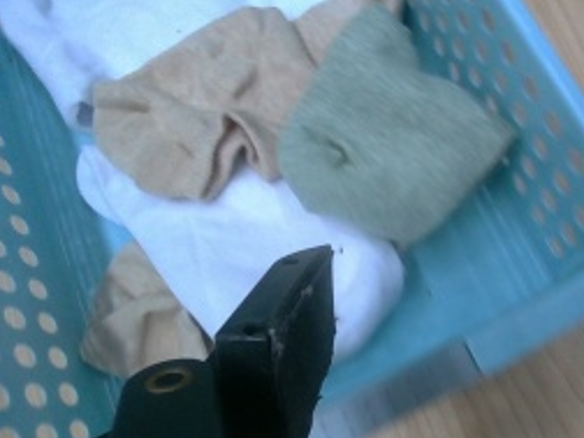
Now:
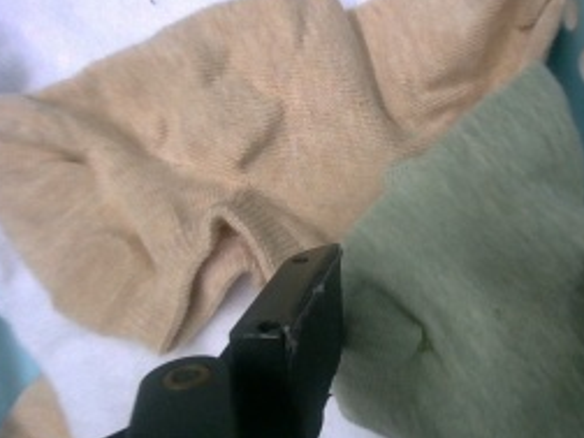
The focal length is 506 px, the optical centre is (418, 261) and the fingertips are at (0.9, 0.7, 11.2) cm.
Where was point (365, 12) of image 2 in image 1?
[299, 21]
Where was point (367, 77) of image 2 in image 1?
[302, 47]
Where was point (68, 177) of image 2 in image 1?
[139, 119]
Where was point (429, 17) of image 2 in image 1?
[334, 14]
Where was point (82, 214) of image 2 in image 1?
[149, 136]
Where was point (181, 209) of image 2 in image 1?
[204, 119]
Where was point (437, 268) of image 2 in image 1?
[344, 117]
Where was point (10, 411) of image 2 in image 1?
[106, 269]
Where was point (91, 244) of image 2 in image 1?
[155, 148]
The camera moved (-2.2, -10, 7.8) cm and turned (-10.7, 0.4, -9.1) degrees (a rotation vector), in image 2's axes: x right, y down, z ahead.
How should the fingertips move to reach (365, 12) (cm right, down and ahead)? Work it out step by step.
Match in image 1: (299, 21)
Lens distortion: small
With the camera's turn undone = (299, 21) rotated by (10.7, -0.4, 9.1) degrees = (333, -127)
Parallax in y = -127 - 12 = -139 px
Pixels from centre = -127 - 261 = -388 px
Depth = (focal length · move down - pixels from centre · move ahead) / parallax = (506 · (-10) - (-388) · 7.8) / (-139) = (-5060 - (-3026.4)) / (-139) = -2033.6 / (-139) = 14.6 cm
Right of the camera = (x - centre x) · depth / focal length = (365 - 418) · 14.6 / 506 = -1.5 cm
Down from the camera = (y - centre y) · depth / focal length = (12 - 261) · 14.6 / 506 = -7.2 cm
Offset = (right, down, depth) - fingertips = (-1.5, -7.2, 14.6) - (0.9, 0.7, 11.2) = (-2.4, -7.9, 3.4) cm
Would closing now pinch that exact spot? no
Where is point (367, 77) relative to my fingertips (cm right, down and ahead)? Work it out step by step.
Match in image 1: (302, 47)
Lens distortion: small
With the camera's turn undone = (302, 47) rotated by (10.7, -0.4, 9.1) degrees = (333, -94)
Parallax in y = -94 - 77 = -171 px
Pixels from centre = -94 - 261 = -355 px
Depth = (focal length · move down - pixels from centre · move ahead) / parallax = (506 · (-10) - (-355) · 7.8) / (-171) = (-5060 - (-2769)) / (-171) = -2291 / (-171) = 13.4 cm
Right of the camera = (x - centre x) · depth / focal length = (367 - 418) · 13.4 / 506 = -1.4 cm
Down from the camera = (y - centre y) · depth / focal length = (77 - 261) · 13.4 / 506 = -4.9 cm
Offset = (right, down, depth) - fingertips = (-1.4, -4.9, 13.4) - (0.9, 0.7, 11.2) = (-2.3, -5.6, 2.2) cm
Would closing now pinch that exact spot? no
